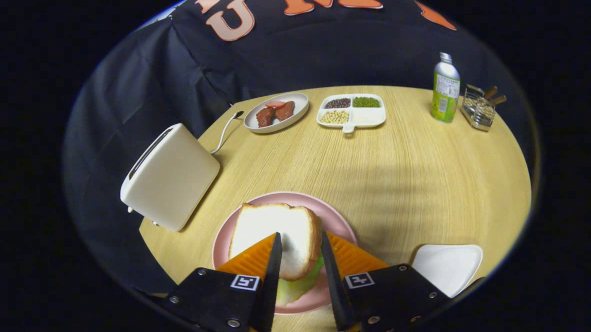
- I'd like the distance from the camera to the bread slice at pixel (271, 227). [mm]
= 156
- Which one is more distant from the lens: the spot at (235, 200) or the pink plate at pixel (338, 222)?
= spot at (235, 200)
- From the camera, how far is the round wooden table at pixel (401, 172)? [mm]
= 219
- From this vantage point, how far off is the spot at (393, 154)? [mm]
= 247
